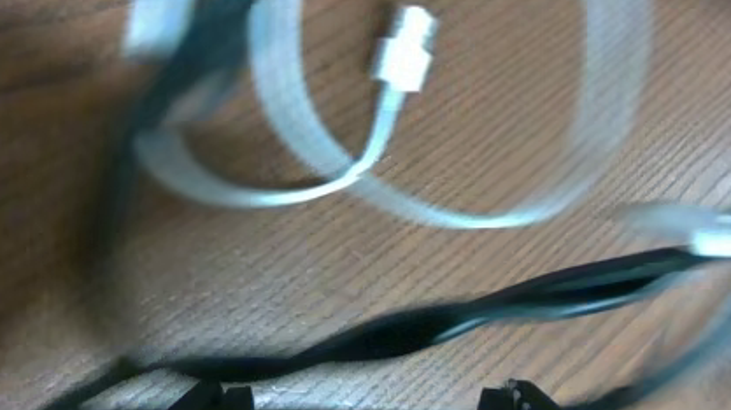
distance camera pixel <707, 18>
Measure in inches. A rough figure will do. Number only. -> 11
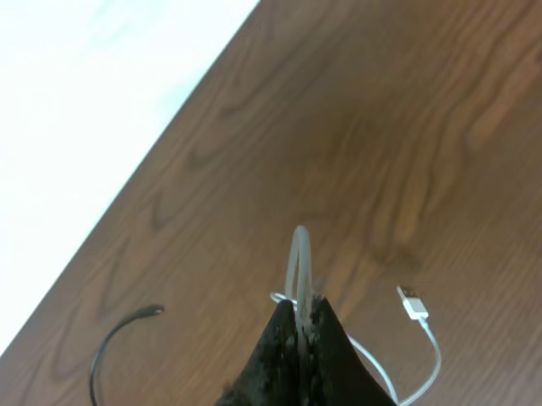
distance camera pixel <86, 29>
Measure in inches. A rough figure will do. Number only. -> 15
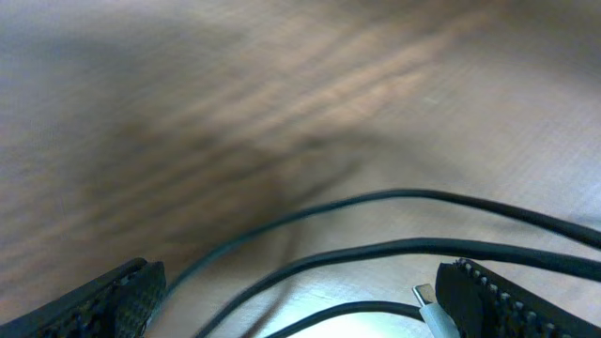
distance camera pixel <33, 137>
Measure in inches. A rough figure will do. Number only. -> 6
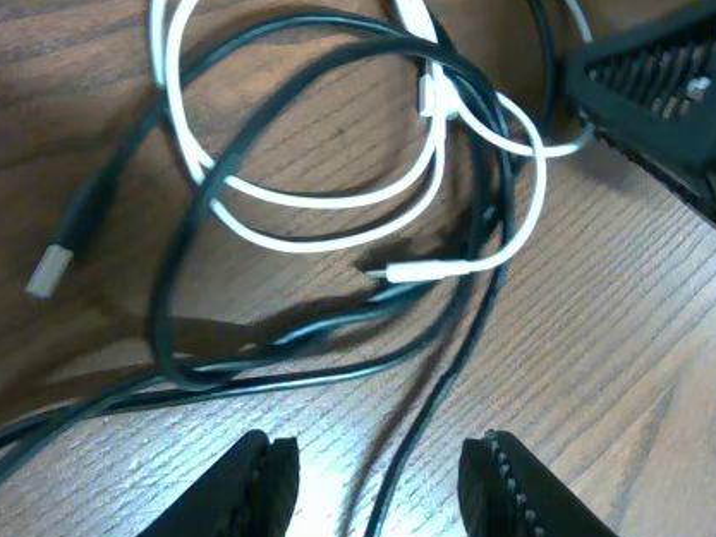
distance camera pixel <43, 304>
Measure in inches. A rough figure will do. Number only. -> 6
